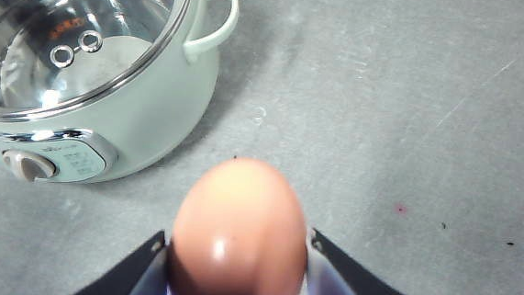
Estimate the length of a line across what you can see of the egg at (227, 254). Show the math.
Actual span ≈ 4.0 cm
Edge pixels: (168, 254), (306, 254)
Span in pixels = 306 − 168 = 138 px
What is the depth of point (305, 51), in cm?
45.1
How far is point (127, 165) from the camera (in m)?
0.362
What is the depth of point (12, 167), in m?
0.319
